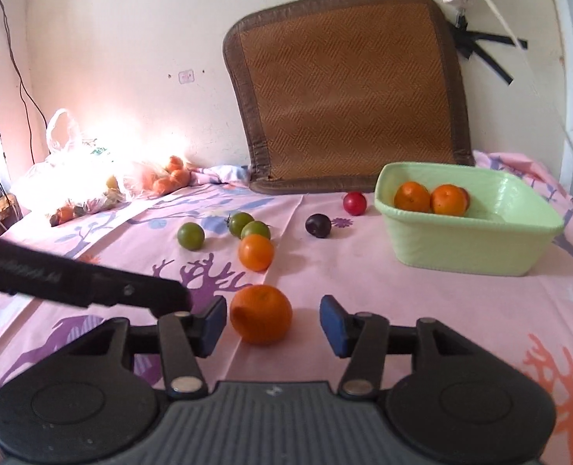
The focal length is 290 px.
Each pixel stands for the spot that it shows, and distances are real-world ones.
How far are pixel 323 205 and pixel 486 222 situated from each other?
209 mm

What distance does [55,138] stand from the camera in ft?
1.32

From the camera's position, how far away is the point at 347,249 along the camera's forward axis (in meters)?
0.26

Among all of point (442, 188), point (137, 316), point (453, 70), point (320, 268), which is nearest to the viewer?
point (137, 316)

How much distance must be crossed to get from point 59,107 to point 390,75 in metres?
0.78

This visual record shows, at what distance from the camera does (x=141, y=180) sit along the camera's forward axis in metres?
0.47

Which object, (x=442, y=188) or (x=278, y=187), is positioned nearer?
(x=442, y=188)

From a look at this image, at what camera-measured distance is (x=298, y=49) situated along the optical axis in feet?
1.30

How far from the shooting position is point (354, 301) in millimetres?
193

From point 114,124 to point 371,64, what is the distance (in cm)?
54.1

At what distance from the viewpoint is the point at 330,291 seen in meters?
0.21

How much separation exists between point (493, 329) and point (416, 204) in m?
0.15

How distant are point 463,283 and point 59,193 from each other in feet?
2.13

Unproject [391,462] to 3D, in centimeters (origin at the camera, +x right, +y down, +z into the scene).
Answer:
(1.8, 3.9, 3.5)

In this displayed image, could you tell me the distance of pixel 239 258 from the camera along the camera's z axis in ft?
0.84

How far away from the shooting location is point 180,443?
0.124 ft

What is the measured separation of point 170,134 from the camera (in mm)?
529

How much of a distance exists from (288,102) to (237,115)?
10.2 centimetres

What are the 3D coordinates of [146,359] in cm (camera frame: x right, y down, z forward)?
(-8.8, 8.2, 15.7)

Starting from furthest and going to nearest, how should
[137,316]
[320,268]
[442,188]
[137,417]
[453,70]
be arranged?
[453,70], [442,188], [320,268], [137,316], [137,417]

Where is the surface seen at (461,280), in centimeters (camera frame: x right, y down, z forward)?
(13.6, 3.7, 19.3)

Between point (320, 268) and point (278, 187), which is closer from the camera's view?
point (320, 268)

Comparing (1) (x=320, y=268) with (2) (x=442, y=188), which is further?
(2) (x=442, y=188)
